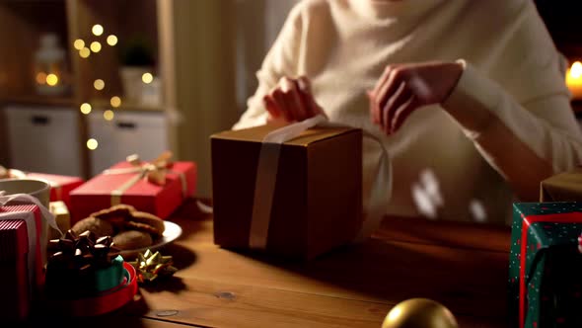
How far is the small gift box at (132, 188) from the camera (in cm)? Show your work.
Edges: (67, 205), (196, 184)
Physical size ≈ 23.9 cm
Size in pixels = √((196 - 67)² + (205 - 184)²) = 131 px
Focal length ≈ 610 px
Depth = focal length · physical size / size in pixels = 610 · 23.9 / 131 = 111.3 cm
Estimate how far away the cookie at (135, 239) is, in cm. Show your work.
Edges: (113, 242), (152, 237)
Physical size ≈ 5.8 cm
Size in pixels = √((152 - 113)² + (242 - 237)²) = 39 px
Depth = focal length · physical size / size in pixels = 610 · 5.8 / 39 = 90.7 cm
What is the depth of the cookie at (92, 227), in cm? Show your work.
Edges: (71, 227), (114, 233)
Physical size ≈ 6.4 cm
Size in pixels = √((114 - 71)² + (233 - 227)²) = 43 px
Depth = focal length · physical size / size in pixels = 610 · 6.4 / 43 = 90.8 cm
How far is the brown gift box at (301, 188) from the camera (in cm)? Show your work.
Edges: (212, 191), (362, 191)
Physical size ≈ 22.6 cm
Size in pixels = 362 - 212 = 150 px
Depth = focal length · physical size / size in pixels = 610 · 22.6 / 150 = 91.9 cm
